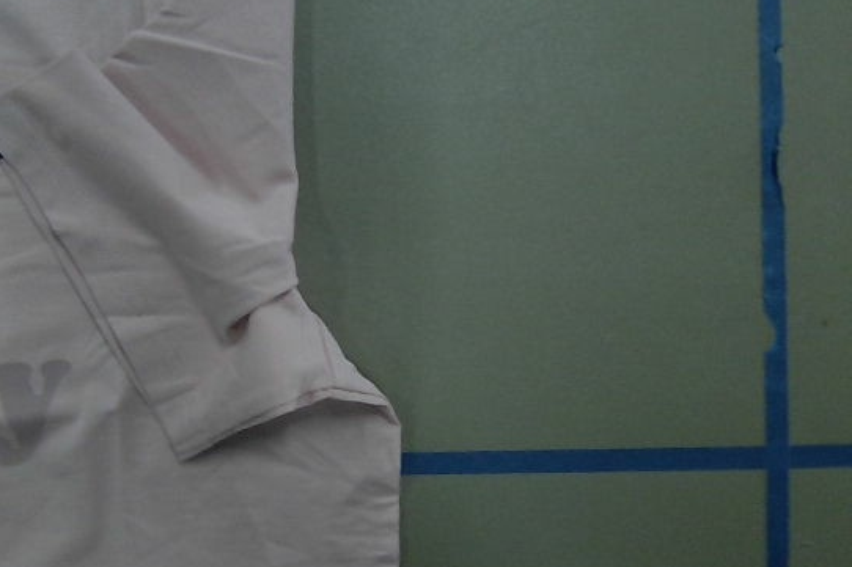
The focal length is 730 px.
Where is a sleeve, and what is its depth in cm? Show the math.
Pixel: (148, 156)
Opposite edges: (136, 30), (213, 443)
Span in pixels = sqrt((213 - 136)**2 + (443 - 30)**2) = 420 px
Actual span ~ 18.0 cm
Distance from the camera = focal length * actual span / span in pixels = 730 * 18.0 / 420 = 31.3 cm
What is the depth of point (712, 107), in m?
0.31
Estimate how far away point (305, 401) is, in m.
0.29
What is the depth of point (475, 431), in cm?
30.9
